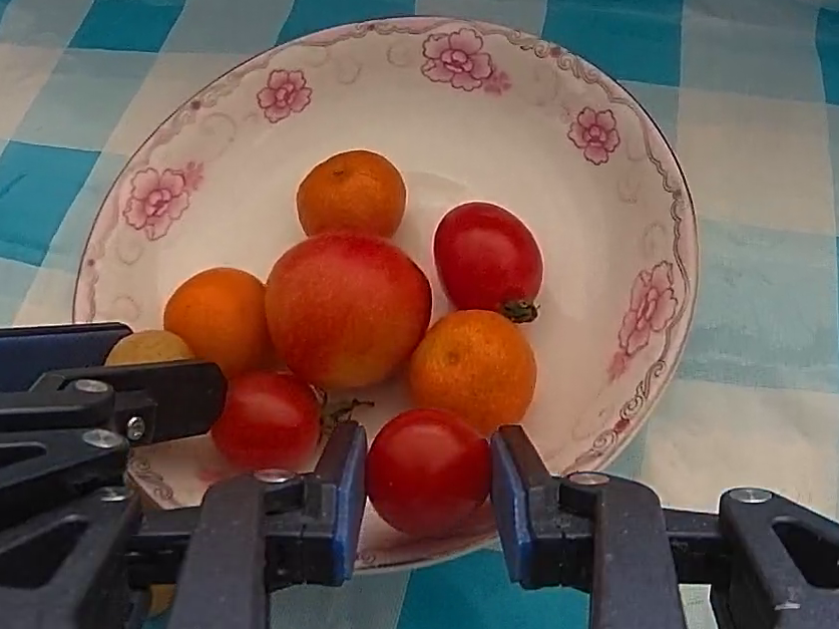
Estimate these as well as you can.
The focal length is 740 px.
(1) Quick check: is the big red-orange fruit located at (x=347, y=306) more than 3 inches wide?
Solution: no
(2) In the wrist camera's frame, what's the left/right, up/down and forward/back translation from the red cherry tomato located at (x=428, y=469) to the big red-orange fruit located at (x=347, y=306)? Give it in inches. Count right and up and forward as positive.
Solution: (-0.8, 1.1, 2.1)
